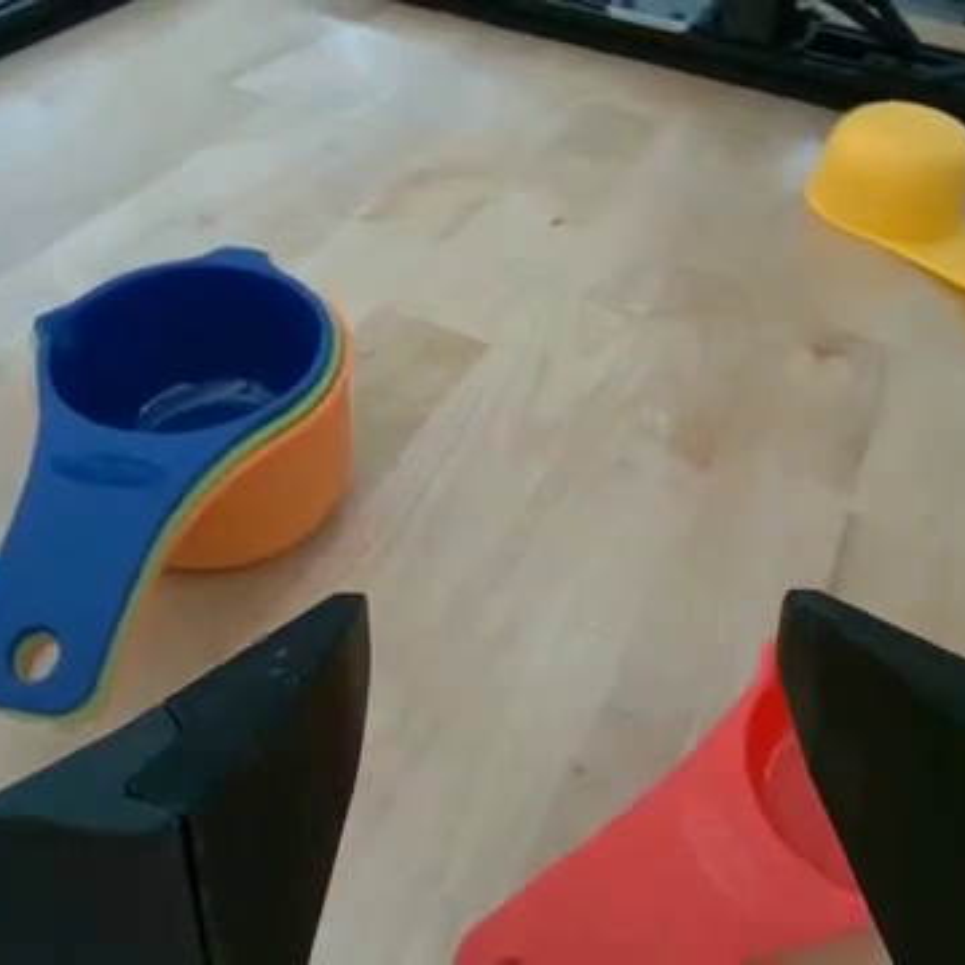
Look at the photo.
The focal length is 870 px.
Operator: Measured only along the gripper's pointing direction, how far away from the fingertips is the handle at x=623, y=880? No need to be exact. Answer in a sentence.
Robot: In the pointing direction, the distance still to close between the jaws and the handle at x=623, y=880 is 5 cm.
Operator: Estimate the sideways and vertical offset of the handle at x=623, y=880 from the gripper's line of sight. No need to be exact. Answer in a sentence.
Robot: Aligning the claw with the handle at x=623, y=880 in the gripper's own frame takes 2 cm to the right and 8 cm down.
